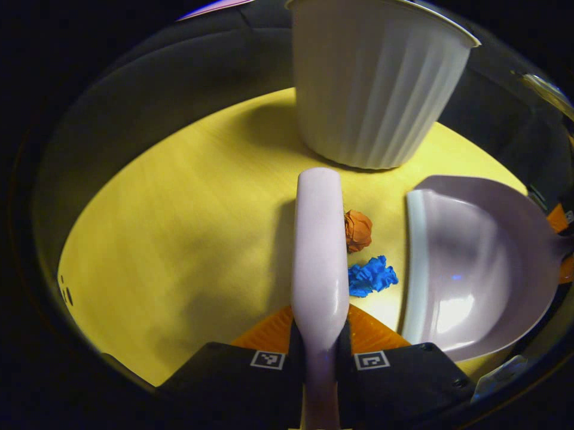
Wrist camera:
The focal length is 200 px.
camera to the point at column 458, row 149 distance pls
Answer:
234 millimeters
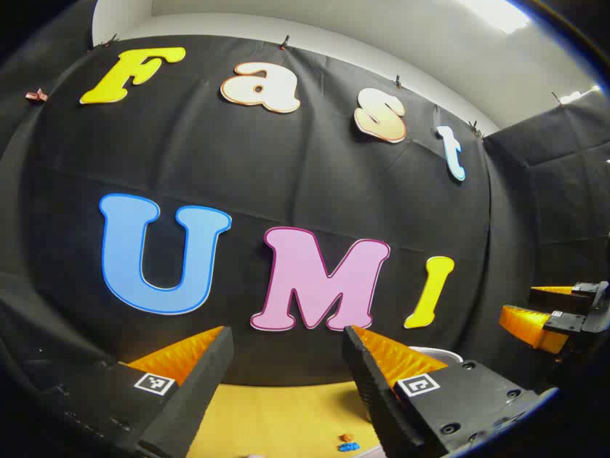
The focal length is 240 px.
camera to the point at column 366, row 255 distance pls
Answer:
567 millimeters
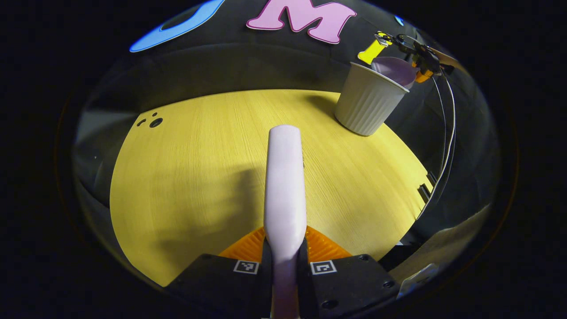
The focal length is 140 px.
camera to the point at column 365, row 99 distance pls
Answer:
317 millimeters
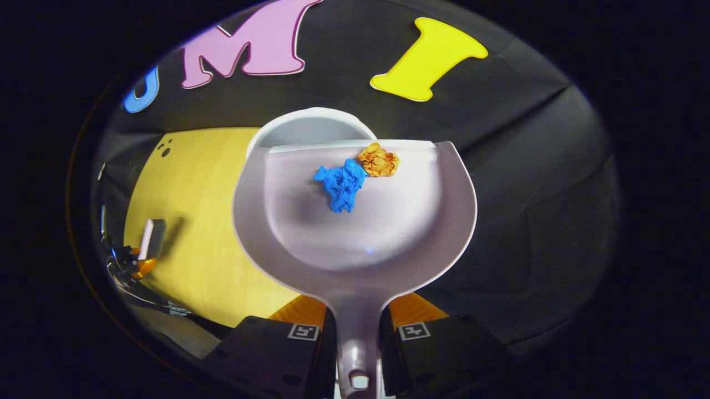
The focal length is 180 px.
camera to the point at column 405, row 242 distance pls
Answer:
157 millimeters
